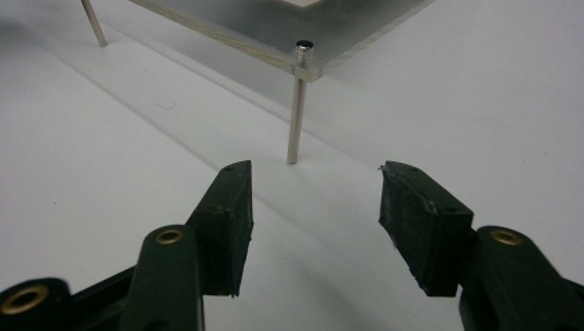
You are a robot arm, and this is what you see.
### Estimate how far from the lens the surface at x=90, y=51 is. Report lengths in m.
0.257 m.

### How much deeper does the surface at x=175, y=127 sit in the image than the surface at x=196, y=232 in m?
0.130 m.

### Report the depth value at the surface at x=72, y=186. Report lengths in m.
0.175 m.

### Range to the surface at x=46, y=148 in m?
0.194 m.

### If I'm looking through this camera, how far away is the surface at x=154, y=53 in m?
0.252 m.

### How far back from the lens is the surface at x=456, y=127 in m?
0.190 m.

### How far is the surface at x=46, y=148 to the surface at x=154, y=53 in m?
0.111 m.

